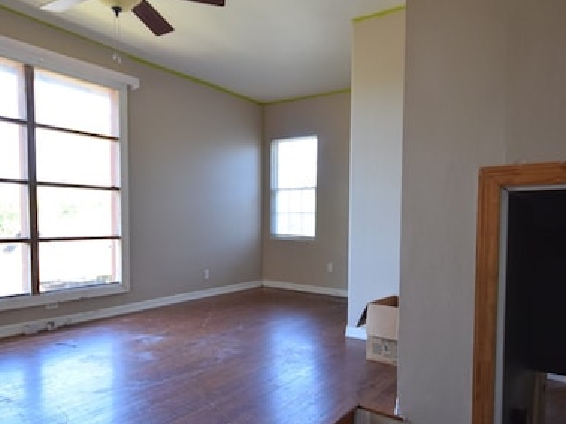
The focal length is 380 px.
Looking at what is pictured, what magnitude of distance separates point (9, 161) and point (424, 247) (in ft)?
11.8

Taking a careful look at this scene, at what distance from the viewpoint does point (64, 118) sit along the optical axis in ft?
13.0

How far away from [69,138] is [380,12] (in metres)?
3.15

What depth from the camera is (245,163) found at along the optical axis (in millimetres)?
5842

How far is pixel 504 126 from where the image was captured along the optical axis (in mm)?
1682

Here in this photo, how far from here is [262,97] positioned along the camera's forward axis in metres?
5.86

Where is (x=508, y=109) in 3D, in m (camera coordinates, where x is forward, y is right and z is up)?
(1.68, 0.98, 0.43)

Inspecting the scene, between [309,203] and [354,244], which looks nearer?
[354,244]

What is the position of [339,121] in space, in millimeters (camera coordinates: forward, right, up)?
(5365, 793, 1210)

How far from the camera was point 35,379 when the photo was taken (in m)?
2.45

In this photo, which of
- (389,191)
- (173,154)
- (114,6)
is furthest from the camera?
(173,154)

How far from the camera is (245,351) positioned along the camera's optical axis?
2951mm

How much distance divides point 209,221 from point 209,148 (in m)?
0.99

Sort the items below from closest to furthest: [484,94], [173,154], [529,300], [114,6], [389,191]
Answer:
[484,94], [529,300], [114,6], [389,191], [173,154]

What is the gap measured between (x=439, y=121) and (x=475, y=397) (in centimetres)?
129

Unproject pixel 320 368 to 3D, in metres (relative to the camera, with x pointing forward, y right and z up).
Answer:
(2.61, 0.27, -1.10)

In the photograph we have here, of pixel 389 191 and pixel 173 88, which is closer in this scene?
pixel 389 191

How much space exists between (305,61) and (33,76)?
106 inches

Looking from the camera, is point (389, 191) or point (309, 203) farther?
point (309, 203)

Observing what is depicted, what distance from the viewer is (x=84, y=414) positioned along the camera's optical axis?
1975 millimetres

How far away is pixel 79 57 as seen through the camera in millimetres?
3988

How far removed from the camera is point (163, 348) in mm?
3050

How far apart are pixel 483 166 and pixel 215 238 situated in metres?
4.13
